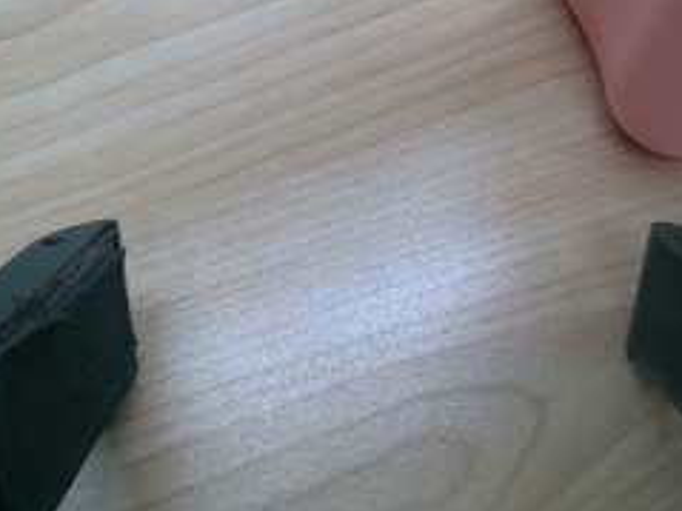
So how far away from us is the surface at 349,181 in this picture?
The depth is 11.7 centimetres.
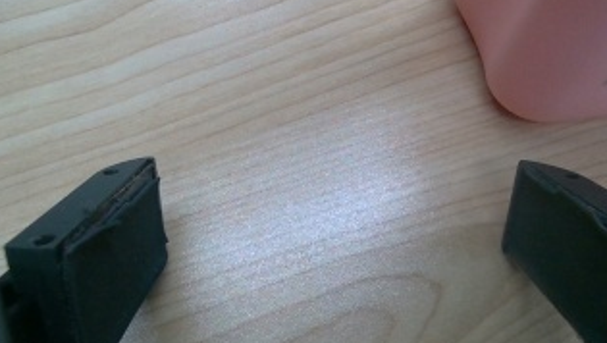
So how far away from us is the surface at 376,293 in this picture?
The depth is 9.7 centimetres.
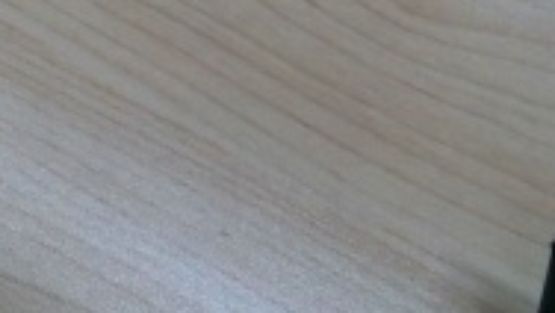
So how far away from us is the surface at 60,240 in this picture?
The depth is 10.2 centimetres.
